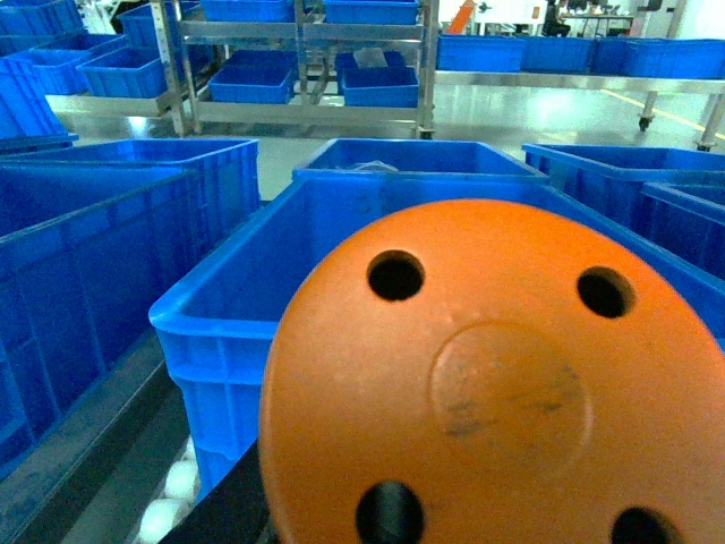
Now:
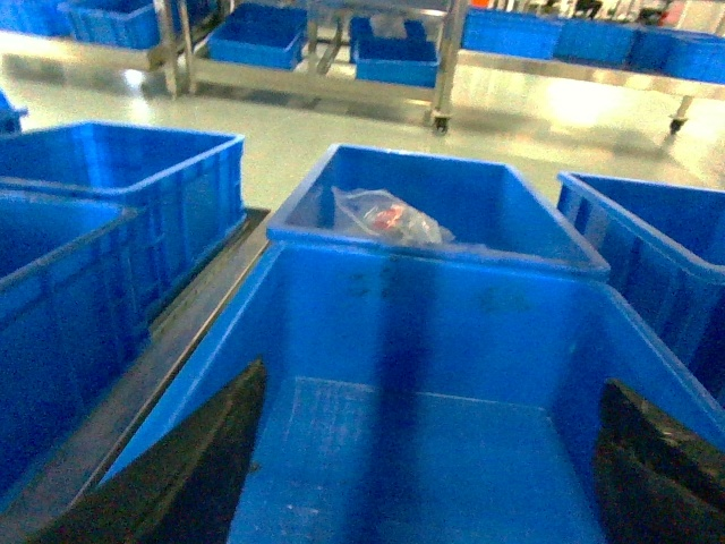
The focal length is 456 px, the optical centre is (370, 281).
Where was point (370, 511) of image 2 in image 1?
hidden
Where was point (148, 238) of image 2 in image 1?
[198, 203]
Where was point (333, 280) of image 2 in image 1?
[344, 202]
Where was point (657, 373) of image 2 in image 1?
[573, 216]
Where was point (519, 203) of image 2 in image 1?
[489, 165]
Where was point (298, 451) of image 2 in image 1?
hidden
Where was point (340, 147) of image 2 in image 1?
[338, 140]
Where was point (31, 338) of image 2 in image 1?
[140, 238]
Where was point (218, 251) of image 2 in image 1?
hidden
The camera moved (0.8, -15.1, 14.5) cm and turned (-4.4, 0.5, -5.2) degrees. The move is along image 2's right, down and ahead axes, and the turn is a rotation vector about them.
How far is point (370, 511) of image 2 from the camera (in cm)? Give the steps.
Same point in image 1: hidden, so can't triangulate
Depth: about 37.5 cm
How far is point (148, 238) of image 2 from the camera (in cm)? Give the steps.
Same point in image 1: (198, 203)
Lens distortion: small
With the camera's turn undone = (198, 203) rotated by (4.4, -0.5, 5.2) degrees = (200, 150)
Disparity in y = 150 - 238 = -88 px
Pixels from centre = 150 - 281 = -131 px
Depth = (focal length * move down - pixels from centre * move ahead) / disparity = (456 * (-15.1) - (-131) * 14.5) / (-88) = (-6885.6 - (-1899.5)) / (-88) = -4986.1 / (-88) = 56.7 cm
